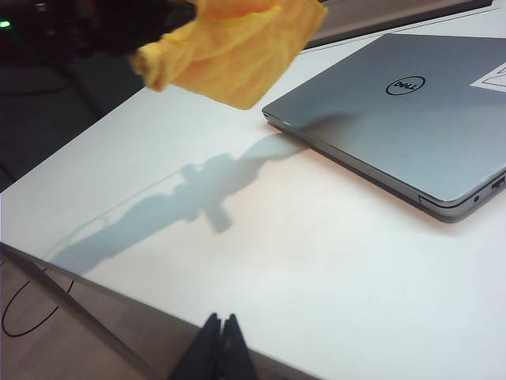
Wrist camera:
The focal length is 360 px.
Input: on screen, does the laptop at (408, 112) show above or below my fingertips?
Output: above
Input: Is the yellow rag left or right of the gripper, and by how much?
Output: 4.2 centimeters to the left
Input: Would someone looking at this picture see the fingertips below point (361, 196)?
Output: yes
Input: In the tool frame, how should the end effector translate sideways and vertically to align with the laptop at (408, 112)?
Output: 14.8 centimeters to the right and 3.7 centimeters down
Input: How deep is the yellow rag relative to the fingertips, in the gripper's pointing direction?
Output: about 26.0 centimeters
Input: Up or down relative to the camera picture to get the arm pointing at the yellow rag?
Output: up
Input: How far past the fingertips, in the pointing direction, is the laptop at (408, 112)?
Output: about 27.4 centimeters
